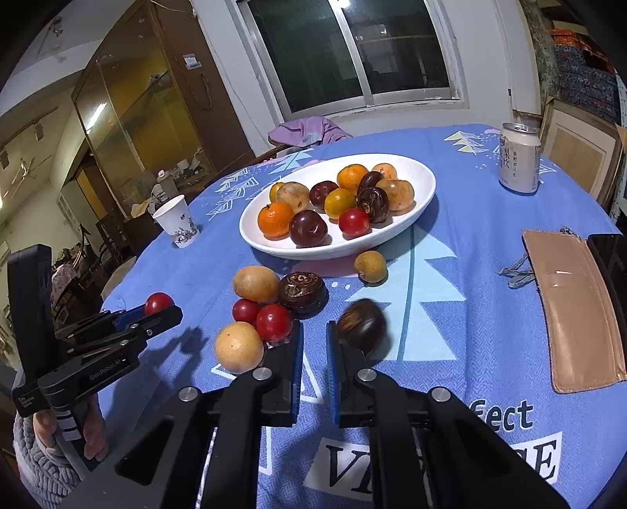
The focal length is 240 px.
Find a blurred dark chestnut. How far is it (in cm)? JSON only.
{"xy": [363, 325], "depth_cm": 13.3}
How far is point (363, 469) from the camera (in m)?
0.101
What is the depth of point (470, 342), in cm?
13.6
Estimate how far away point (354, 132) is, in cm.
125.9
